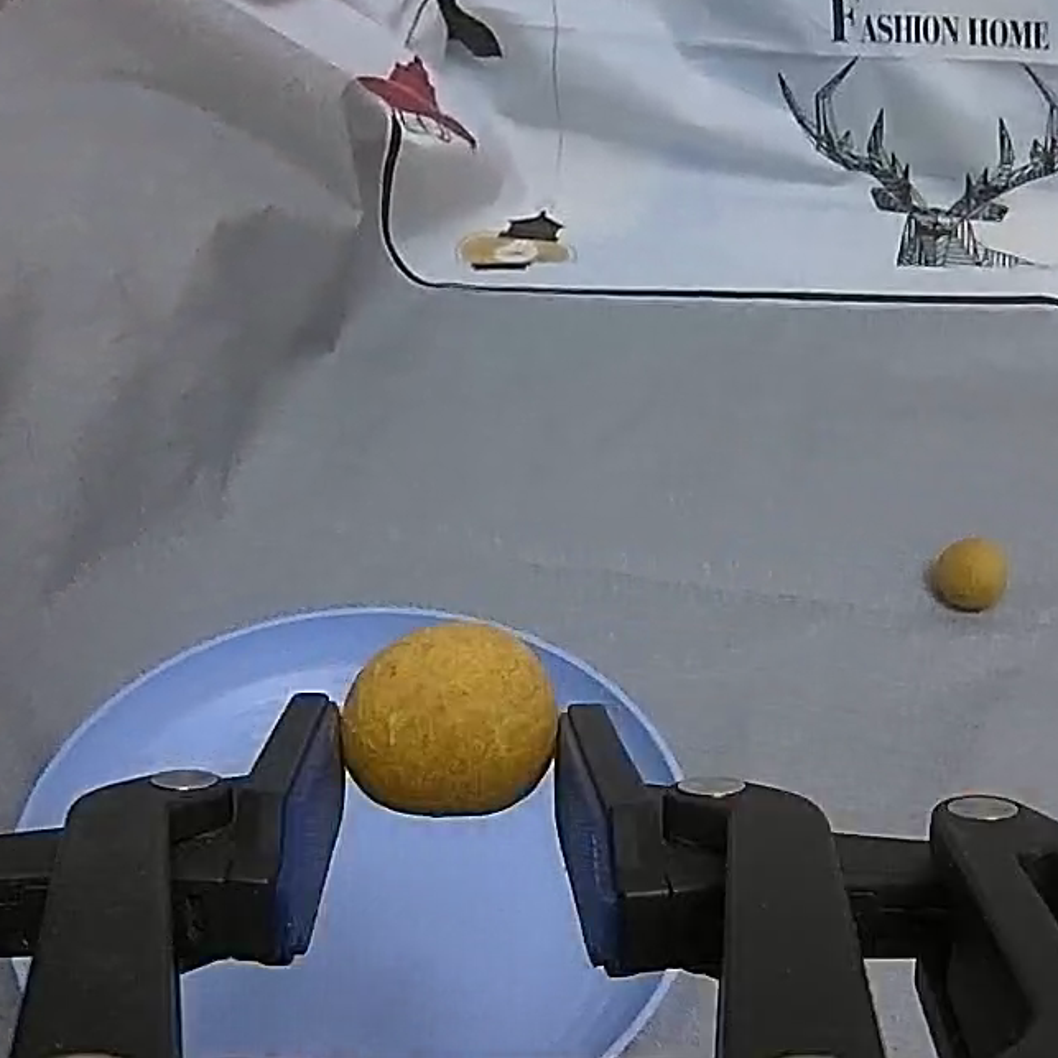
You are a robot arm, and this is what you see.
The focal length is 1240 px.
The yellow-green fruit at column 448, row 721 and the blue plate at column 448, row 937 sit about 0.23 m from each other.
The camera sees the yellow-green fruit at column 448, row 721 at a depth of 0.13 m.
